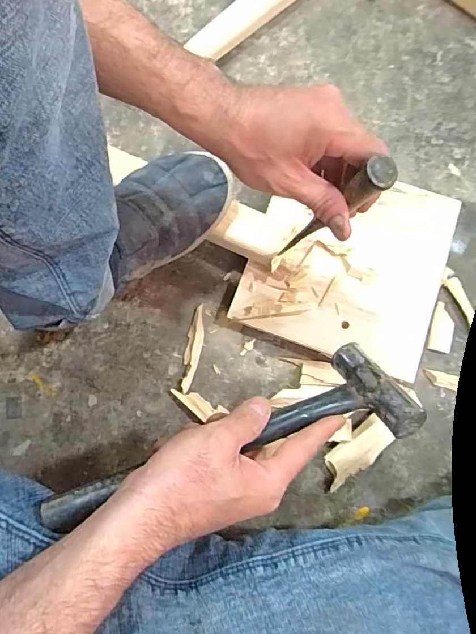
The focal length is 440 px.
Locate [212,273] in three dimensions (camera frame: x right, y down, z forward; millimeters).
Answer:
(-32, -55, 555)

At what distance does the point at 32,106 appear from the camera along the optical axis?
193 millimetres

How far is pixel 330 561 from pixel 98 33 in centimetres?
41.1

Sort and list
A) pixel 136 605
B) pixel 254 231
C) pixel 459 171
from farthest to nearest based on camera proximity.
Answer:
pixel 459 171 > pixel 254 231 > pixel 136 605

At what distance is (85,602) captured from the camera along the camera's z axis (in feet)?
0.77

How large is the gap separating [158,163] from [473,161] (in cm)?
42.2

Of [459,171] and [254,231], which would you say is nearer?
[254,231]

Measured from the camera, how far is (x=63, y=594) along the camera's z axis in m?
0.23

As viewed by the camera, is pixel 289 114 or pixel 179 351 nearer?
pixel 289 114

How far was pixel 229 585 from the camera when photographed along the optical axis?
317 mm

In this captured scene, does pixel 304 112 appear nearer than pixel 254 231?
Yes

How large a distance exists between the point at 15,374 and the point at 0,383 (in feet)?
0.06

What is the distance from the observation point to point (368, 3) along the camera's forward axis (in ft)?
2.13

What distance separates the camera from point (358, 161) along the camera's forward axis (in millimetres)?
302

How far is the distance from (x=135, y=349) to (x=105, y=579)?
12.30 inches

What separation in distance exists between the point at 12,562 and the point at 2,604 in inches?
1.67

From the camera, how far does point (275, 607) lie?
12.41 inches

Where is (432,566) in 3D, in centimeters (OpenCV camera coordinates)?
(15.2, 19.6, 34.4)

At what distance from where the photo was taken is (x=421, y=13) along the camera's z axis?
2.129ft

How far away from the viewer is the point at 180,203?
0.46 meters

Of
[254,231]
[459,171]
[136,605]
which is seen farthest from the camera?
[459,171]

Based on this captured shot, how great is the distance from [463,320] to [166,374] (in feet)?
1.22

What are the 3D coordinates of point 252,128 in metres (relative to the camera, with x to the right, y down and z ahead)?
(0.010, -0.128, 0.298)
